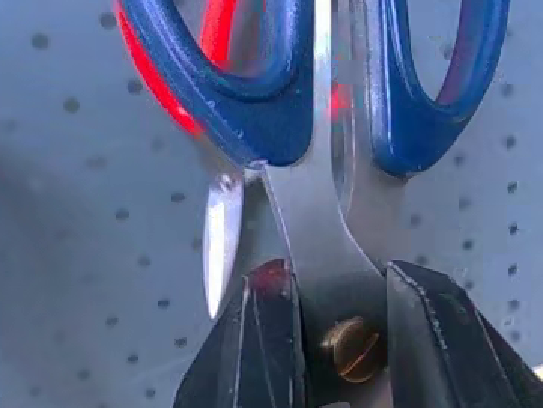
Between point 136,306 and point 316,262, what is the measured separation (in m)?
0.192

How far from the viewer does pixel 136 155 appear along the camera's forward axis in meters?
0.236

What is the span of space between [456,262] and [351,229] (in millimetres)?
216

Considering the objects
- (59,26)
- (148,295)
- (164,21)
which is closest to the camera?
(164,21)

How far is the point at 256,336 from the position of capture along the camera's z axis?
2.99 inches

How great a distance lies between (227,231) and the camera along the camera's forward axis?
0.808ft

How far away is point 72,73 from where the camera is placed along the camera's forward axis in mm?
218

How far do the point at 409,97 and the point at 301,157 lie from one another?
2.1cm

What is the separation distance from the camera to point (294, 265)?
0.307 feet

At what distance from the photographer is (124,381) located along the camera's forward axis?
0.957ft

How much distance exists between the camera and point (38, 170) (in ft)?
0.760

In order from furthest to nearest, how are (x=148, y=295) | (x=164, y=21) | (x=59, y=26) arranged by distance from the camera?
1. (x=148, y=295)
2. (x=59, y=26)
3. (x=164, y=21)

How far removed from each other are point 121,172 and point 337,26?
0.512ft

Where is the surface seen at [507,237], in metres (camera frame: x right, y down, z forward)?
(0.118, 0.017, 0.293)

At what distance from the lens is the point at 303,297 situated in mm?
94

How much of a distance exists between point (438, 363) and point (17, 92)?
19.3 centimetres

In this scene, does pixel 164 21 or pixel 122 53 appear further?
pixel 122 53

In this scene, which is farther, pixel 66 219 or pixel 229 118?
pixel 66 219

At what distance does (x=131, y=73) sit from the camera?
0.221 meters

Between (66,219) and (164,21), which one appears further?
(66,219)

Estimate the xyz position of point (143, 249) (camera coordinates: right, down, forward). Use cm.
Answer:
(-5.5, 2.0, 25.6)

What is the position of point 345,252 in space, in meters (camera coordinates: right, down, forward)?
(0.012, 0.008, 0.096)

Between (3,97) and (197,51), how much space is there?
0.158 metres
